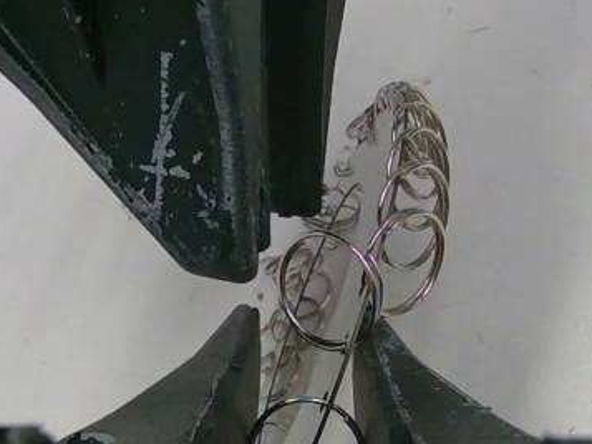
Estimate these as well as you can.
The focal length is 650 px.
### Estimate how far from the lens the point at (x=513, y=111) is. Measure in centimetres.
Roughly 24.3 cm.

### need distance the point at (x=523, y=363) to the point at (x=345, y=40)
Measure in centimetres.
Roughly 17.4 cm.

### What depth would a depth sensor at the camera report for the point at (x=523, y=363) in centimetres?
Roughly 20.2 cm.

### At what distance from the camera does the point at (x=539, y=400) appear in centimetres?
Roughly 19.5 cm.

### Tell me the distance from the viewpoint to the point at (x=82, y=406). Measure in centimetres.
Roughly 29.6 cm.

